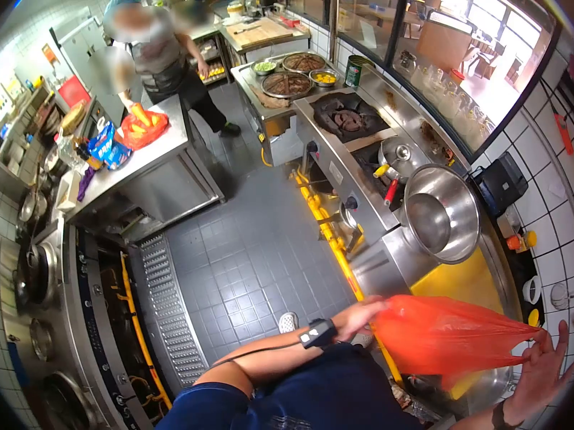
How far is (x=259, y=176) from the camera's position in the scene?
175.1cm

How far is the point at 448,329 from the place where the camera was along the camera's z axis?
0.271 metres

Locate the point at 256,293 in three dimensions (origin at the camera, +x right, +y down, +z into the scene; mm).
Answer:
(-198, 517, 1378)

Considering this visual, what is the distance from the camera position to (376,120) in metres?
0.916

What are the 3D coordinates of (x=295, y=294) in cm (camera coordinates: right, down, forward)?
(5.2, 51.3, 135.9)

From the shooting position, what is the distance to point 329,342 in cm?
38.2

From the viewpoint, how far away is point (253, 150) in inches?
70.76

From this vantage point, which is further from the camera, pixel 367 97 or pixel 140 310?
pixel 140 310

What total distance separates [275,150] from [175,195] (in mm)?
1227

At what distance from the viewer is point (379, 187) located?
781 millimetres

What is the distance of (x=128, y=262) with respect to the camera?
1400mm

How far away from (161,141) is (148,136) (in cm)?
9.8

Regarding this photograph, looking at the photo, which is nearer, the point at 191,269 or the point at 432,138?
the point at 432,138

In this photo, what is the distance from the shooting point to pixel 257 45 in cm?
121.8

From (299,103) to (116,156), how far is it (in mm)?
984

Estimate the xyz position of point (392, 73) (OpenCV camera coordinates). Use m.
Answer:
(0.554, -0.739, 0.880)

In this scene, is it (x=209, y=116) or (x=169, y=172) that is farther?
(x=169, y=172)

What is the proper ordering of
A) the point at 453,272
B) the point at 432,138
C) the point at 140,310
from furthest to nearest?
the point at 140,310, the point at 432,138, the point at 453,272

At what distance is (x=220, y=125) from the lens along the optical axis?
1.803 m

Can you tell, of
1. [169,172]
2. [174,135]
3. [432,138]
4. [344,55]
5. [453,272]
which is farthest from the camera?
[169,172]

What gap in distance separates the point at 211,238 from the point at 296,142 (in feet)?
2.939

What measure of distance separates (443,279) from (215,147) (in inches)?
75.98

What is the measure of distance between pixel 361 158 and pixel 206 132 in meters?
1.717
